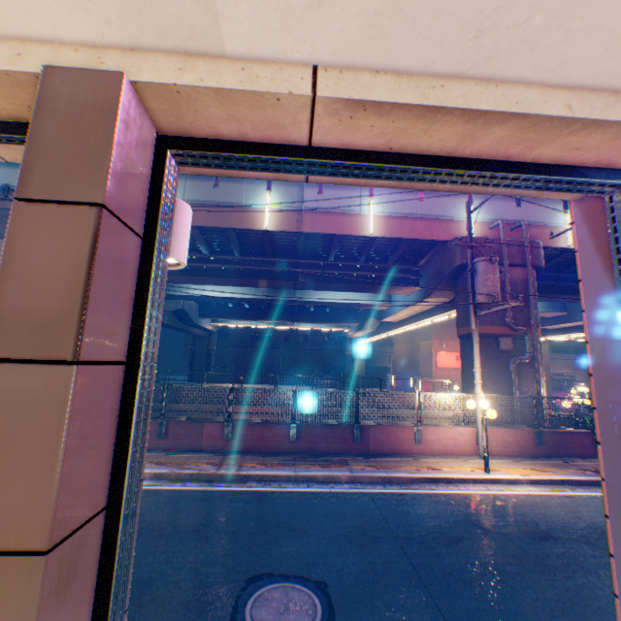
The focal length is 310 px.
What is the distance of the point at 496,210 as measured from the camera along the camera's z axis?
1560 centimetres

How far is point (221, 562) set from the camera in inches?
207

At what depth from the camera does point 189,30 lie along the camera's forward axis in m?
1.20

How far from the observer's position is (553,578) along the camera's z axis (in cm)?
513

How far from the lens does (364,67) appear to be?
4.35ft

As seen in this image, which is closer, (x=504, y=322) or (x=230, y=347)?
(x=504, y=322)

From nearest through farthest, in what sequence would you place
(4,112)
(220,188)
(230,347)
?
1. (4,112)
2. (220,188)
3. (230,347)

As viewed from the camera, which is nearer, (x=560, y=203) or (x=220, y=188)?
(x=220, y=188)

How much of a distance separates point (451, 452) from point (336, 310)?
78.7ft

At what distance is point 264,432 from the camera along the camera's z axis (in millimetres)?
11117

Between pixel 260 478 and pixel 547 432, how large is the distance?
35.4 feet

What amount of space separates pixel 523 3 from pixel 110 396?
6.83ft

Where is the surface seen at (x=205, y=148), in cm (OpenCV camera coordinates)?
(-52, -80, 155)

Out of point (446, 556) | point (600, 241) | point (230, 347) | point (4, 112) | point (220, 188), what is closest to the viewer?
point (4, 112)

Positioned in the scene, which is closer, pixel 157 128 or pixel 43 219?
pixel 43 219

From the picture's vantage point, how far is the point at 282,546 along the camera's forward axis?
5758 mm

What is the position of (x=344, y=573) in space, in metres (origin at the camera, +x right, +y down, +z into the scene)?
(0.56, 4.30, 5.07)

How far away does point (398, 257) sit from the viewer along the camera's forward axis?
18.1m

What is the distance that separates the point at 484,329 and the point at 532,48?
14.4 metres

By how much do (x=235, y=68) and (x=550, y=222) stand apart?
19.3 meters

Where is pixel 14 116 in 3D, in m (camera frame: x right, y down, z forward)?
(-1.41, -0.92, 1.47)

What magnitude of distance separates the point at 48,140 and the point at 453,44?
160cm

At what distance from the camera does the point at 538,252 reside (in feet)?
47.5
